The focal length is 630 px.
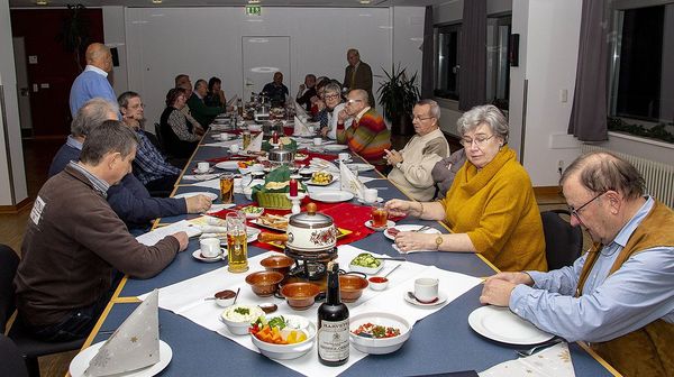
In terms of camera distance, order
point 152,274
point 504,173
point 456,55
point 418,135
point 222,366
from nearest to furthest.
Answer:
point 222,366 → point 152,274 → point 504,173 → point 418,135 → point 456,55

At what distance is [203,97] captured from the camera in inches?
415

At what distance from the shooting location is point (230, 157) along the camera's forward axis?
17.0 feet

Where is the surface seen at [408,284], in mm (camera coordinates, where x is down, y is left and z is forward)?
(336, -249, 2211)

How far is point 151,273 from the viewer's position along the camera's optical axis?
2336 mm

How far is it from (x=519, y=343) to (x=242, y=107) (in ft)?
26.1

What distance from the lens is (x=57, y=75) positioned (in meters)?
12.7

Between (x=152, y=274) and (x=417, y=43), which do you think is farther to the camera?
(x=417, y=43)

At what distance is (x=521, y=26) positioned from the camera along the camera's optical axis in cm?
691

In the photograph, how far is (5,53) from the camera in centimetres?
661

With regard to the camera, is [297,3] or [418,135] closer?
[418,135]

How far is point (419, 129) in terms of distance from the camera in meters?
4.39

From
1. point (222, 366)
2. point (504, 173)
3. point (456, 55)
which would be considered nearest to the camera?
point (222, 366)

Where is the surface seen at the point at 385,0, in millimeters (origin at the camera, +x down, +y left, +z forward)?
(-3546, -921, 11922)

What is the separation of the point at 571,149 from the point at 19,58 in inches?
419

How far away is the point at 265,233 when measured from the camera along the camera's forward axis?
9.07 feet

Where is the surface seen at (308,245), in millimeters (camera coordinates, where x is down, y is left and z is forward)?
(181, 91, 2016)

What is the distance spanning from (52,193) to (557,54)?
589cm

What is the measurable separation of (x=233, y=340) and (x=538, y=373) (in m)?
0.83

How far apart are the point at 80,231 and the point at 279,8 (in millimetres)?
11207

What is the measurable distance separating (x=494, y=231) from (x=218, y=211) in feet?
4.73

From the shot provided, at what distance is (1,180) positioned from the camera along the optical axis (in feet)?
21.6
